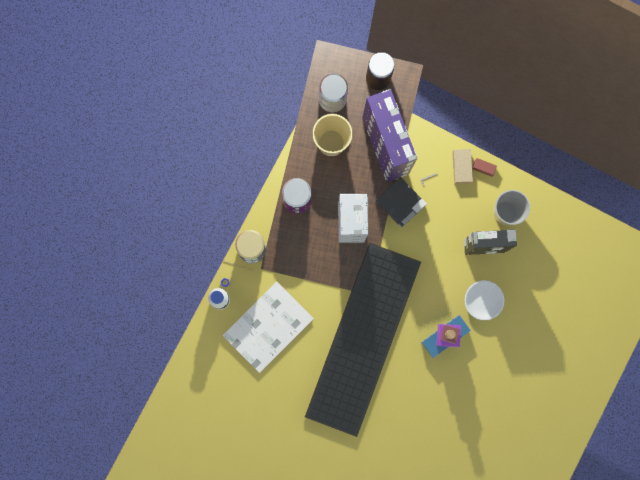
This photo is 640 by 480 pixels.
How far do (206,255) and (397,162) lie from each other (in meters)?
1.228

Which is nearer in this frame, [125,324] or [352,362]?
[352,362]

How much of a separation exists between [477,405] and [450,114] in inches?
49.55

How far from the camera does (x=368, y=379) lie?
2.766 metres

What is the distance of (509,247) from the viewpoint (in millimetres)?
2693

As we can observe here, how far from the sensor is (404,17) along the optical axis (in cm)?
330.0

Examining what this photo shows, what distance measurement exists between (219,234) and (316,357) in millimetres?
1020

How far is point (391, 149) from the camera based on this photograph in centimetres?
262.4

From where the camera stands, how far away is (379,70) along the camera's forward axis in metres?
2.728

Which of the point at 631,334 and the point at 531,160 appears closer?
the point at 631,334

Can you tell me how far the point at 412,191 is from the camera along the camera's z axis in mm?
2804

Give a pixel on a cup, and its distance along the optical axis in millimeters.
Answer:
[332, 134], 2840 millimeters

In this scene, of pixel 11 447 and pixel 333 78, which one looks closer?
pixel 333 78

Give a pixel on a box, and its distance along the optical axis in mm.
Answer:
(401,202), 2801 mm

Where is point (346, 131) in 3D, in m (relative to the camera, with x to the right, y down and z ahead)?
(0.062, -0.252, 2.776)

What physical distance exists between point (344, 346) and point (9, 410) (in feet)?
4.472

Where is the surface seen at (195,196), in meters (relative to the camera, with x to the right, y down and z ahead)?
(-0.389, -0.136, 3.730)

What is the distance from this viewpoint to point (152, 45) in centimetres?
378.0

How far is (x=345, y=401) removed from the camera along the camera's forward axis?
2760mm
